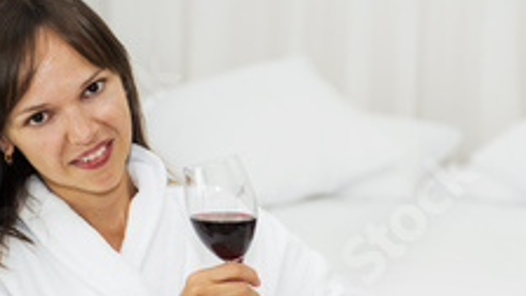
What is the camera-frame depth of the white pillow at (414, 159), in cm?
320.9
